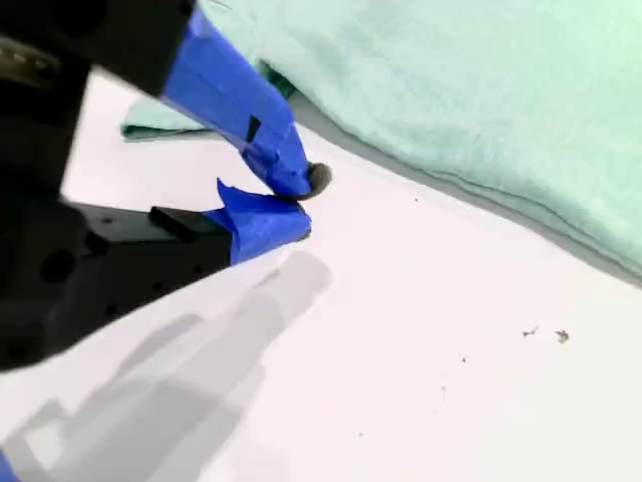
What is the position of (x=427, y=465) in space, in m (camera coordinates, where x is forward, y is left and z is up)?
(0.120, -0.023, -0.070)

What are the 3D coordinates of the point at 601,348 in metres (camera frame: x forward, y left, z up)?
(0.132, -0.077, -0.038)

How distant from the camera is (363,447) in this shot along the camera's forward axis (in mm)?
124

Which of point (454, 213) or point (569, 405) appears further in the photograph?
point (454, 213)

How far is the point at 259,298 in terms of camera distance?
15.8 cm

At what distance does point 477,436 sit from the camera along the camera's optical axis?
0.123 meters

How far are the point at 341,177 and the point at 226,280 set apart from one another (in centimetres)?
6.9

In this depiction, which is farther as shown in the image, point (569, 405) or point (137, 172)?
point (137, 172)

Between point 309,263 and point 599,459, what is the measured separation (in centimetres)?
10.6

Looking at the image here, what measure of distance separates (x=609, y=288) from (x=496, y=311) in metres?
0.037

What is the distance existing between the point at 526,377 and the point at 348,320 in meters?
0.057

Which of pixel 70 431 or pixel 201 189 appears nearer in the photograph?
pixel 70 431

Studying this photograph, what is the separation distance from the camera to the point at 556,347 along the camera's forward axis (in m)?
0.135

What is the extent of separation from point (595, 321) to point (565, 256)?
0.027 m

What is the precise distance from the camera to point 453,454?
0.121 meters

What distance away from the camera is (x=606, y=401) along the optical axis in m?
0.123

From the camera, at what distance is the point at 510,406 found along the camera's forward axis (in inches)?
4.95

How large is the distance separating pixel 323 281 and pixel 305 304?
1.1 centimetres

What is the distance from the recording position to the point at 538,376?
0.427ft

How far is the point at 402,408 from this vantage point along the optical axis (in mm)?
129

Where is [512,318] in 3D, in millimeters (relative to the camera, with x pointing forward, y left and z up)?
(142, -55, -31)
